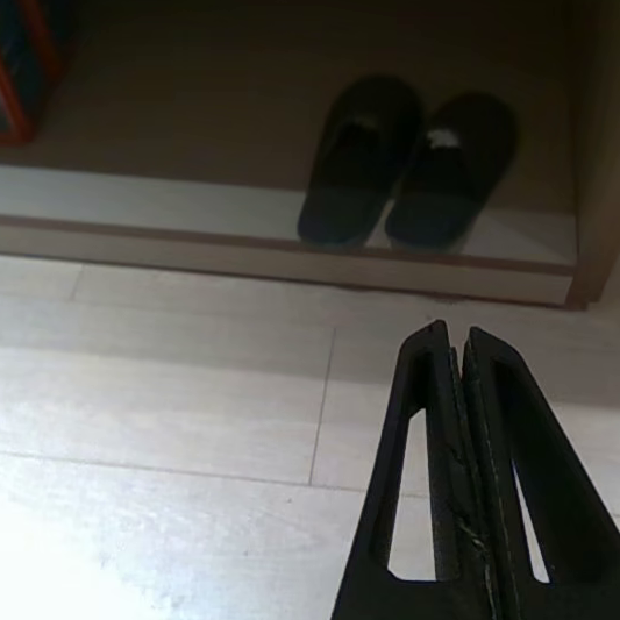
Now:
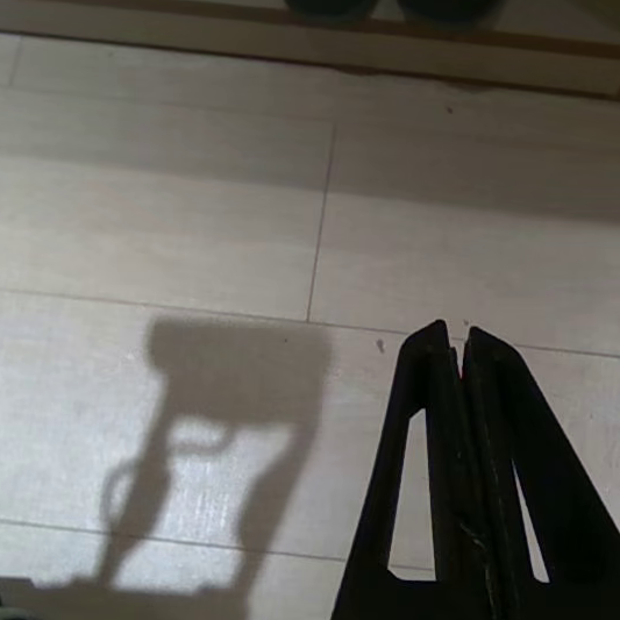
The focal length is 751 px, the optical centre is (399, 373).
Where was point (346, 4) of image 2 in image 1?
[346, 234]
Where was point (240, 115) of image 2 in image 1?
[258, 321]
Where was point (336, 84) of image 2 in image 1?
[337, 298]
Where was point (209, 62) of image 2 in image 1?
[235, 282]
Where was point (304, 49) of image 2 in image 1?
[311, 271]
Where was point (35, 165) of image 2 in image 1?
[86, 359]
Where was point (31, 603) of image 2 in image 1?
out of view
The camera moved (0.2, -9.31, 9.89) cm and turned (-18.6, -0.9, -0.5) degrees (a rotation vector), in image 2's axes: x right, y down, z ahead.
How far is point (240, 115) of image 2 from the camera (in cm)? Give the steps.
In image 1: (258, 321)
Lens distortion: small
Without the rotation = (258, 321) rotated by (18.6, 0.9, 0.5) degrees = (261, 60)
Disparity in y = 60 - 115 = -55 px
Pixels from centre = 60 - 373 = -313 px
Depth = (focal length × move down - pixels from centre × move ahead) / disparity = (751 × (-9.31) - (-313) × 9.89) / (-55) = (-6991.81 - (-3095.57)) / (-55) = -3896.24 / (-55) = 70.8 cm
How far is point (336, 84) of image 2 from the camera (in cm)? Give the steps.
In image 1: (337, 298)
Lens distortion: small
Without the rotation = (337, 298) rotated by (18.6, 0.9, 0.5) degrees = (346, 34)
Disparity in y = 34 - 84 = -50 px
Pixels from centre = 34 - 373 = -339 px
Depth = (focal length × move down - pixels from centre × move ahead) / disparity = (751 × (-9.31) - (-339) × 9.89) / (-50) = (-6991.81 - (-3352.71)) / (-50) = -3639.1 / (-50) = 72.8 cm
